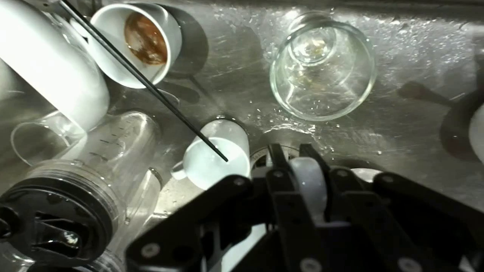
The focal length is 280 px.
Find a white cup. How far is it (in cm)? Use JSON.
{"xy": [202, 166], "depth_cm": 36.3}
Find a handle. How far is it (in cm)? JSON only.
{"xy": [179, 174], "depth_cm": 37.8}
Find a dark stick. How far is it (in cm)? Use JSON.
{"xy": [81, 20], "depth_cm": 27.3}
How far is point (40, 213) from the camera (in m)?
0.23
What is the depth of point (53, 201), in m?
0.23
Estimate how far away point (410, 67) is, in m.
0.33
